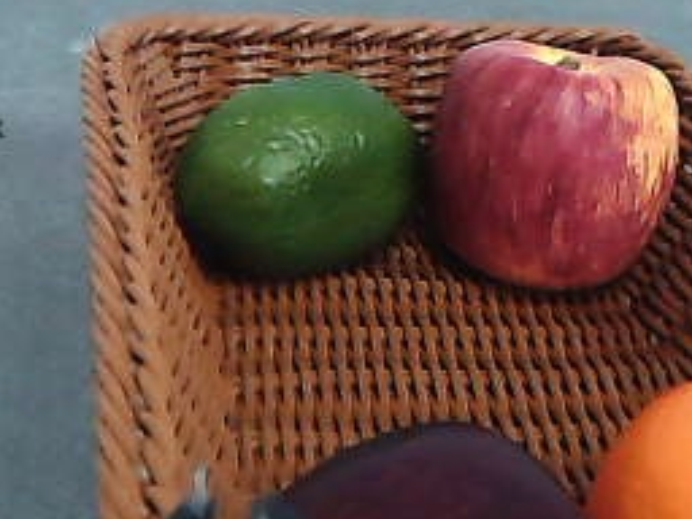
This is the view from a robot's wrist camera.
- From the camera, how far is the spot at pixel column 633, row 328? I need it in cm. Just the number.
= 37.1
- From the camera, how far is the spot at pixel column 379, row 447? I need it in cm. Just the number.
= 22.5
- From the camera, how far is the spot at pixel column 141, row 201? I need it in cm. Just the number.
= 29.5
